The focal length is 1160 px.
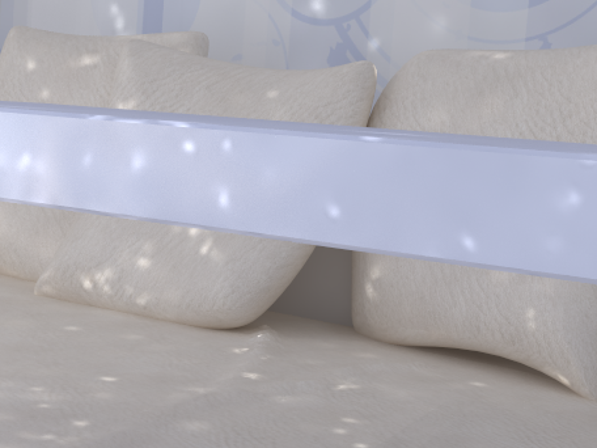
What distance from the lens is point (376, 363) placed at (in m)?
1.68

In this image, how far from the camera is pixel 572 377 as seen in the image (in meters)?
1.59

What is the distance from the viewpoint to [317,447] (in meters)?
1.25

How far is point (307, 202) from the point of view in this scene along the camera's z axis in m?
0.69

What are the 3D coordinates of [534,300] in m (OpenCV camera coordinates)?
(0.32, 0.11, 1.63)

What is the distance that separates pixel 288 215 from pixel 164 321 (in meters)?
1.21

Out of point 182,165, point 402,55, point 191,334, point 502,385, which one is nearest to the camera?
point 182,165

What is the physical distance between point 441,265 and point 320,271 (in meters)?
0.35

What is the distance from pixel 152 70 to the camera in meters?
2.06

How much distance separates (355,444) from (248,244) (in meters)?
0.61

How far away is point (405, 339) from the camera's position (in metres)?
1.82

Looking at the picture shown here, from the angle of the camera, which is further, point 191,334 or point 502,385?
point 191,334

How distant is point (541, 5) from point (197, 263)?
760 mm

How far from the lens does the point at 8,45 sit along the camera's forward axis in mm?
2354

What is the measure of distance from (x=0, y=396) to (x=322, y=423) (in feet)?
1.24

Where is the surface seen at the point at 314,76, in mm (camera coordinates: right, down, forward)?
(26, -247, 1959)

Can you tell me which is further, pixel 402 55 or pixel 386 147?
pixel 402 55

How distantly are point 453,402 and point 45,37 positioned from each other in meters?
1.27

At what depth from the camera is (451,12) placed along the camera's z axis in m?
2.14

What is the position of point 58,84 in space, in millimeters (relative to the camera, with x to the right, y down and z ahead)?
(-470, -273, 2244)

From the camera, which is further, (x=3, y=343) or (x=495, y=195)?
(x=3, y=343)

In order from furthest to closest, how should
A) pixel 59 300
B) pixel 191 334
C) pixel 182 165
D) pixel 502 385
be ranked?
pixel 59 300, pixel 191 334, pixel 502 385, pixel 182 165

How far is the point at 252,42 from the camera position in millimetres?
2345
